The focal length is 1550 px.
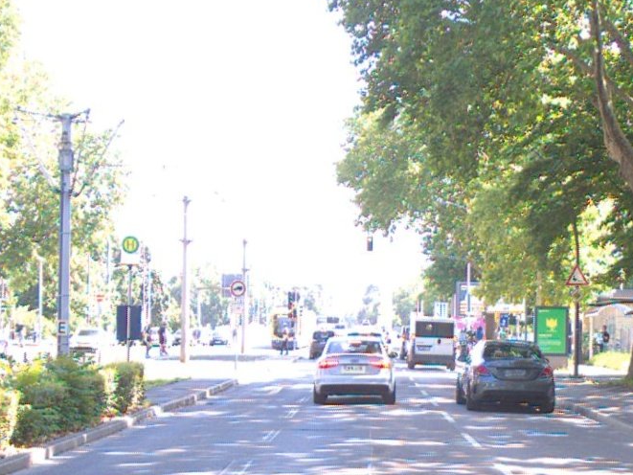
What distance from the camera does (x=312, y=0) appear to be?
41213 mm

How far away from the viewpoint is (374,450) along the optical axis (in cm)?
2042

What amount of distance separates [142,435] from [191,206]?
45.8 metres

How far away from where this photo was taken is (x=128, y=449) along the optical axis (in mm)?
21400

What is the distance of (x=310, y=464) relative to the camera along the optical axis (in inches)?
718

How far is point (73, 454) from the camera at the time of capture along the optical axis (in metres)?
21.0

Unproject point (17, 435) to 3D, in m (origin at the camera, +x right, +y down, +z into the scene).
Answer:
(-3.78, 2.39, 19.67)

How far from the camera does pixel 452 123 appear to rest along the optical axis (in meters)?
40.3

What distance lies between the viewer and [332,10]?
41.1 m

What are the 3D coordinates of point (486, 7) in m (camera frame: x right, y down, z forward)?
(3.74, -4.84, 34.30)

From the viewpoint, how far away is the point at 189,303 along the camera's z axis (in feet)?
230

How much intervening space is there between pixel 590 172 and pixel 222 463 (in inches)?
1491

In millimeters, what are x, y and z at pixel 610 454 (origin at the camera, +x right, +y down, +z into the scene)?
(4026, 2831, 20888)

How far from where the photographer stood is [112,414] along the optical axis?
27.2 meters
